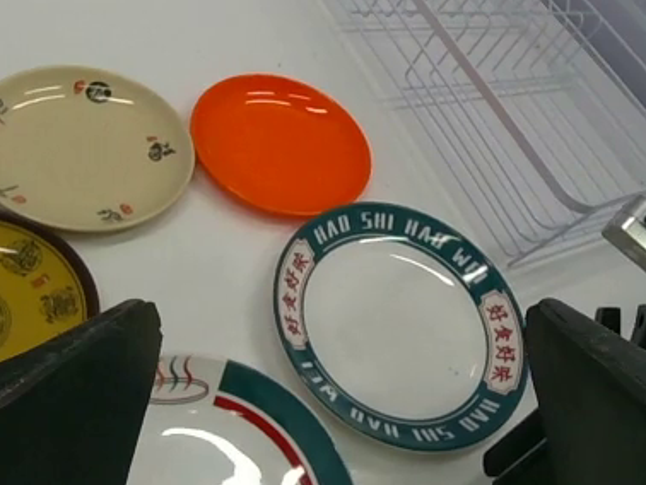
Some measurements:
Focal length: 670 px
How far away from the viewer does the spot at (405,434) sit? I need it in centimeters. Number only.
43.5

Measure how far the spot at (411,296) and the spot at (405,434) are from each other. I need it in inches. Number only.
4.6

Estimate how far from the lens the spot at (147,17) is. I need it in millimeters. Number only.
602

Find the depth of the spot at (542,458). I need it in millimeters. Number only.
314

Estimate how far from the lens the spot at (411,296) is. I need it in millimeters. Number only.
515

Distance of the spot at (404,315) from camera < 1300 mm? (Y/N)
Y

